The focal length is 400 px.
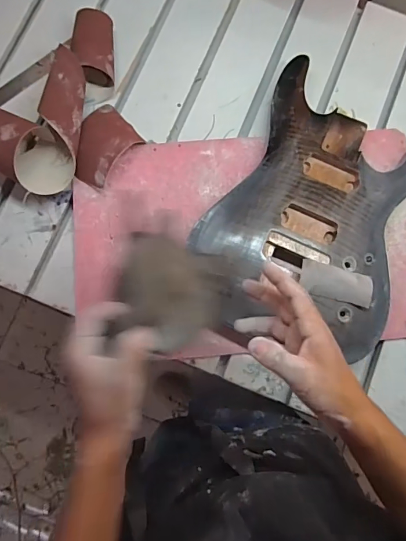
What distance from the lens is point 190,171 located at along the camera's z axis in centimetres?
63.3

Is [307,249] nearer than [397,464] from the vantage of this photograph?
No

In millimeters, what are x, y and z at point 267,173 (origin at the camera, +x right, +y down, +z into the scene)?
(96, -146, 598)

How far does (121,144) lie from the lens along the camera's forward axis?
0.600 m

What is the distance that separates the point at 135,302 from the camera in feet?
1.272

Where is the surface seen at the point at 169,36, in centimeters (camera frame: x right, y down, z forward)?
(-5.9, -40.6, 68.0)

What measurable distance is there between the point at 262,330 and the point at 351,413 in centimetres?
11.8

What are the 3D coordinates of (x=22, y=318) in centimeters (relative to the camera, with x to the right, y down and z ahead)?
(-62.1, 16.1, 139.3)

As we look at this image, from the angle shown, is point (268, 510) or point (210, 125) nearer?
point (268, 510)

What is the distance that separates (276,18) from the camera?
677 mm

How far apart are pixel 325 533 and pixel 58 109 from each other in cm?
58.9

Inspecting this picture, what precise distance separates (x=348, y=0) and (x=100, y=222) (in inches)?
22.92

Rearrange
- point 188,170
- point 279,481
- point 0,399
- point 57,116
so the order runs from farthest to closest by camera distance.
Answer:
1. point 0,399
2. point 188,170
3. point 57,116
4. point 279,481

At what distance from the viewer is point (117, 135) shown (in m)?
0.613

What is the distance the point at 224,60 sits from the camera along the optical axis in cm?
67.2

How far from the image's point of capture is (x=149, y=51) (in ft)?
2.215

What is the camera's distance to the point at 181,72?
670 mm

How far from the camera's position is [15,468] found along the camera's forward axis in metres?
1.343

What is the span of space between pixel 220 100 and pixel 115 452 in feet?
1.787

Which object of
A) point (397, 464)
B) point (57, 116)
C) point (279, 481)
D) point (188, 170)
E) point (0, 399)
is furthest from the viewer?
point (0, 399)

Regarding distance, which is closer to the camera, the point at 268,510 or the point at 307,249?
the point at 268,510

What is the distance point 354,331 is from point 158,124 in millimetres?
440

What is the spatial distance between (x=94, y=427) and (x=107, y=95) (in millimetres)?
518
